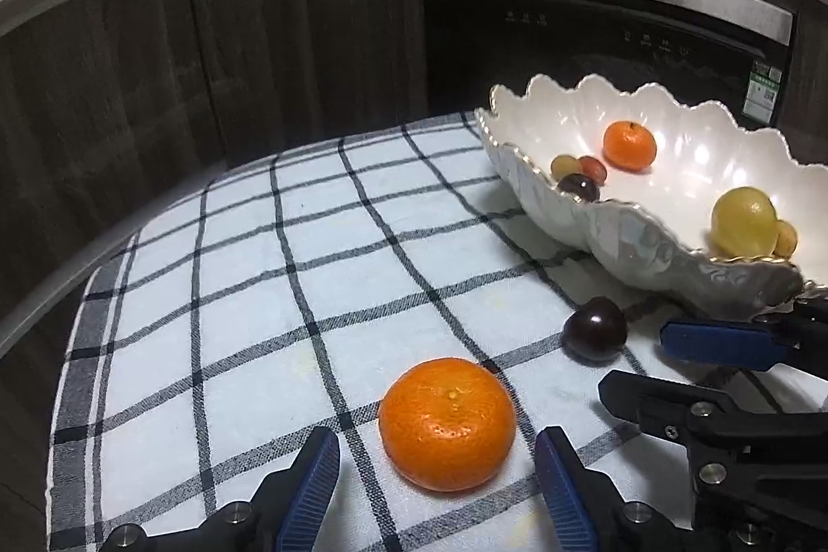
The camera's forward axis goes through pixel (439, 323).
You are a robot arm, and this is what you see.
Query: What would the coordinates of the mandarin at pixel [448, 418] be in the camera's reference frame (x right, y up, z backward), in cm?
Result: (0.4, -2.6, -11.6)
